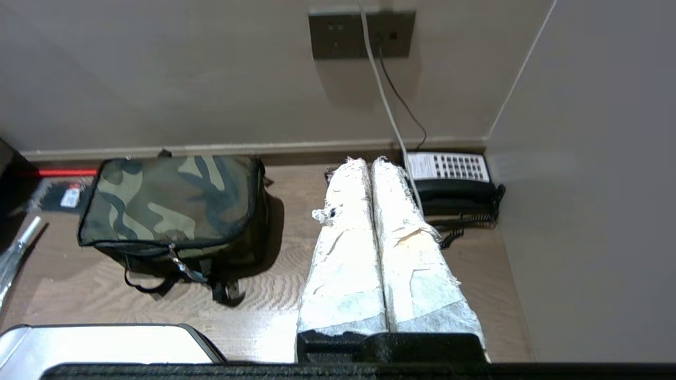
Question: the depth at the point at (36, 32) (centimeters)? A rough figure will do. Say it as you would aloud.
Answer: fifty-eight centimetres

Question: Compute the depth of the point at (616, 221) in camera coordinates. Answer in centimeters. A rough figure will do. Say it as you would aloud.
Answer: forty-three centimetres

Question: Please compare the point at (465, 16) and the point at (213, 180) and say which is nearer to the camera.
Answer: the point at (465, 16)

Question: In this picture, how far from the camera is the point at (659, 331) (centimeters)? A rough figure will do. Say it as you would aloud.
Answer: thirty-eight centimetres

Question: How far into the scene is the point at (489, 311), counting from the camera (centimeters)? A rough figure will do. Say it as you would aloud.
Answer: sixty-nine centimetres

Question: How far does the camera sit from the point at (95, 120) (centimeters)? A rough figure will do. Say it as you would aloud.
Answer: seventy-six centimetres

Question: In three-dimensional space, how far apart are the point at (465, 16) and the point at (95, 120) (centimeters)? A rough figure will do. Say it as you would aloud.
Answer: eighty centimetres

